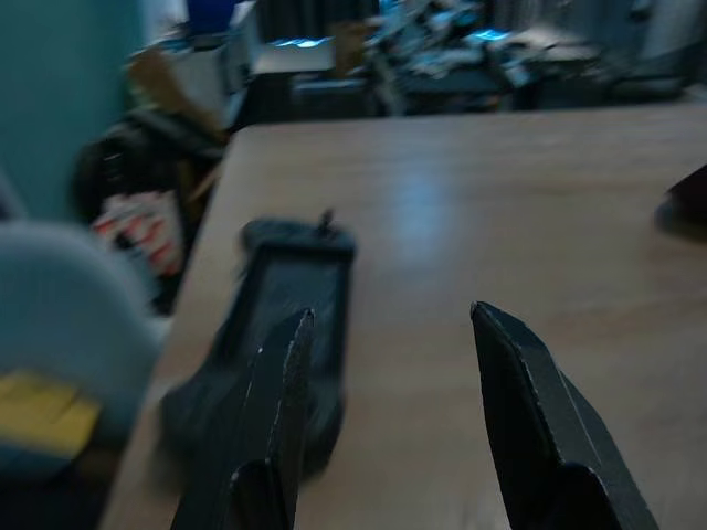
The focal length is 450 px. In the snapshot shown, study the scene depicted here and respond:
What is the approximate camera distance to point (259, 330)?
0.859 ft

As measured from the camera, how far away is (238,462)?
0.065 metres

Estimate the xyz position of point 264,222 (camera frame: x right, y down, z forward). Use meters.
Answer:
(-0.074, -0.036, 0.361)

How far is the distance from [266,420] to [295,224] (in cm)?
29.7

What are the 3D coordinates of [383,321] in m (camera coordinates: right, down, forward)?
(0.017, 0.033, 0.275)

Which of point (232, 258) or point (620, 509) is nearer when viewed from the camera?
point (620, 509)

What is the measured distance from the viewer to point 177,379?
0.778 ft

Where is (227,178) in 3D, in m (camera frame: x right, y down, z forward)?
(-0.129, -0.089, 0.448)

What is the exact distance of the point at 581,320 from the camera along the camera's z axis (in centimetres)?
27.3

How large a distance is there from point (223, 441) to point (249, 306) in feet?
0.708

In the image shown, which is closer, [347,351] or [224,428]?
[224,428]

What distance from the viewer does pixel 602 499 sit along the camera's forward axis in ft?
0.201

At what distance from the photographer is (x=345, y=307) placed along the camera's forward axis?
279mm

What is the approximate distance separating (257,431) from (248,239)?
0.286 m

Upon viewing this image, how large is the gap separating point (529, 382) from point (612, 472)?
0.018m

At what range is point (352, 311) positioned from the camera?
28.4 cm

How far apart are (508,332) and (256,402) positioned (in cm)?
5.0

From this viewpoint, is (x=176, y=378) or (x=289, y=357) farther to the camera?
(x=176, y=378)

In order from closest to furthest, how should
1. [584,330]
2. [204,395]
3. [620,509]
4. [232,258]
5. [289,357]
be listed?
[620,509]
[289,357]
[204,395]
[584,330]
[232,258]

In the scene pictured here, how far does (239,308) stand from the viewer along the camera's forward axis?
0.272 metres

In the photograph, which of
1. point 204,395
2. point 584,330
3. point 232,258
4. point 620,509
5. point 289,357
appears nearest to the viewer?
point 620,509

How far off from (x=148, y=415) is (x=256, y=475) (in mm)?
189

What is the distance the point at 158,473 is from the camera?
205mm
